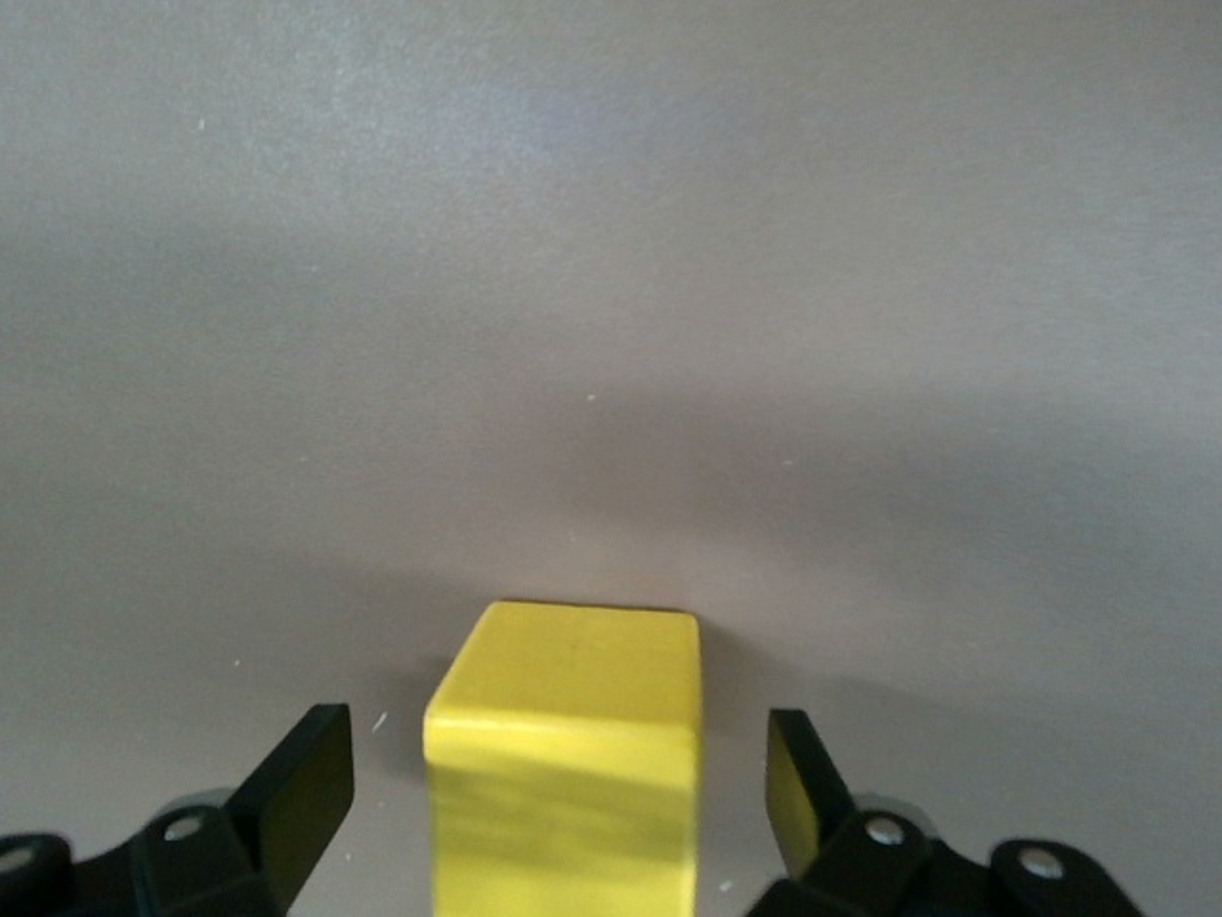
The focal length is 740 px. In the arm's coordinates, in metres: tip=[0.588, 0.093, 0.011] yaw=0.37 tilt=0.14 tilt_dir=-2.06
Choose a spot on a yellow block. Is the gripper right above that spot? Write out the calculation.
Yellow block: pixel (564, 755)
Going straight down, the gripper lands at: (567, 730)
Offset right in the image ≈ 0.005 m
Offset up in the image ≈ 0.015 m, ignoring height (the point only appears below the landing spot because of the viewpoint)
Image right, in the arm's axes = (cos(yaw), sin(yaw)) = (cos(0.37), sin(0.37)) = (0.932, 0.362)
Image up, in the arm's axes = (-sin(yaw), cos(yaw)) = (-0.362, 0.932)
Move = offset right · image right + offset up · image up = 0.005 · (0.932, 0.362) + 0.015 · (-0.362, 0.932) = (-0.001, 0.016) m
Target = tip + move = (0.588, 0.093) + (-0.001, 0.016) = (0.587, 0.109) m
Length of the move = √((-0.001)² + 0.016²) = 0.016 m
Lined up (within 0.02 m)? 0.016 < 0.02, so yes
